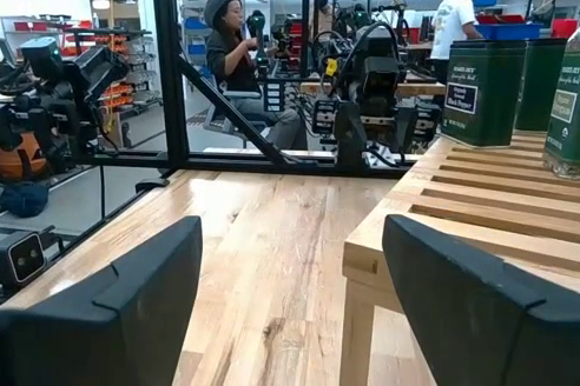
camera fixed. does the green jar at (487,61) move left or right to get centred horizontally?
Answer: left
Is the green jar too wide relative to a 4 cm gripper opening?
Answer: yes
